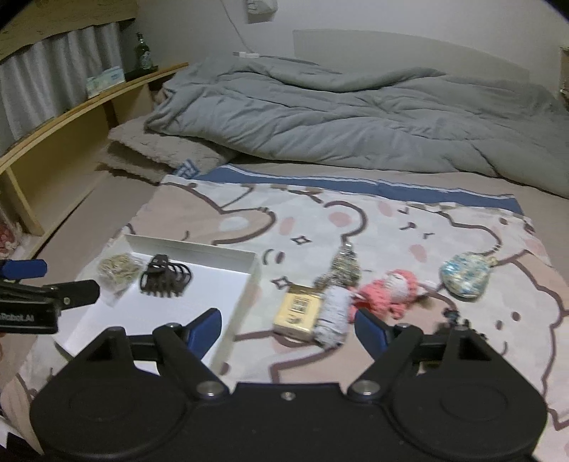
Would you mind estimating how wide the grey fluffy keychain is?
39 mm.

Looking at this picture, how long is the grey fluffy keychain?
87 mm.

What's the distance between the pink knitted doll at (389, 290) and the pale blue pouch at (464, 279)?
139 mm.

